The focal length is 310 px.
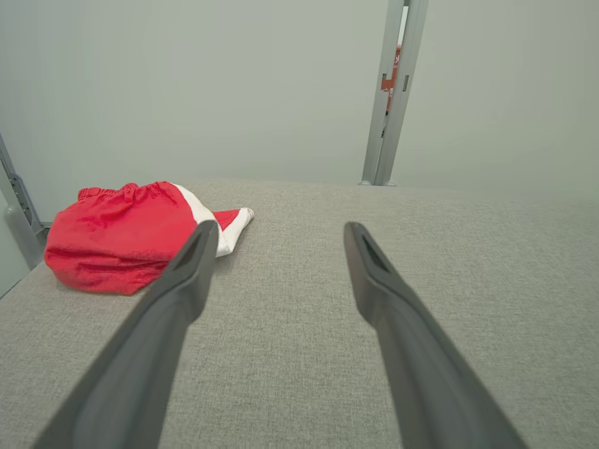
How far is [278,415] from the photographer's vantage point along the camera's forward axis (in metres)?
0.192

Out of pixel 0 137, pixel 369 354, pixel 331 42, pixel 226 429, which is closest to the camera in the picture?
pixel 226 429

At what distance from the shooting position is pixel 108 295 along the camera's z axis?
10.19 inches

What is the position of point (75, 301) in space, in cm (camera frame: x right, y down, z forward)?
(-19.9, 6.9, 25.4)

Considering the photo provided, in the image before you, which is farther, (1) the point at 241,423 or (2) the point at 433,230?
(2) the point at 433,230

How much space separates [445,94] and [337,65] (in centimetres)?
25.4

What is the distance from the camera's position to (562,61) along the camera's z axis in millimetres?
672

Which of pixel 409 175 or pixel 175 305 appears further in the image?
pixel 409 175

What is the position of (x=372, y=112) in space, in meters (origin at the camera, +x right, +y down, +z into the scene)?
(0.171, -0.265, 0.726)

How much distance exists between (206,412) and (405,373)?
17.3 centimetres

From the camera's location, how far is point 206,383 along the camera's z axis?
20.3 cm

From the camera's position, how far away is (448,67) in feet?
2.218

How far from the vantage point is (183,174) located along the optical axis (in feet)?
2.591

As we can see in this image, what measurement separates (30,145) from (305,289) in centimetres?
89.1

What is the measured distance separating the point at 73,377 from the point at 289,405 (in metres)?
0.151

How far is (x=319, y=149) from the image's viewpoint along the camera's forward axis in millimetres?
769

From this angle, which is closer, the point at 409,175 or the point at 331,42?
the point at 331,42

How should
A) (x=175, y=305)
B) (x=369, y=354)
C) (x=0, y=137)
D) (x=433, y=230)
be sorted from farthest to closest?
(x=0, y=137) > (x=433, y=230) > (x=369, y=354) > (x=175, y=305)

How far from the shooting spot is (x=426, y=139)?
762mm

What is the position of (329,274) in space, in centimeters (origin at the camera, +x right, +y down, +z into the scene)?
(2.8, 4.7, 29.2)

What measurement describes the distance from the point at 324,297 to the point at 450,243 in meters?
0.164

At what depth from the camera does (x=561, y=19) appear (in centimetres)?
62.8

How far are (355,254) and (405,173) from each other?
0.771 m
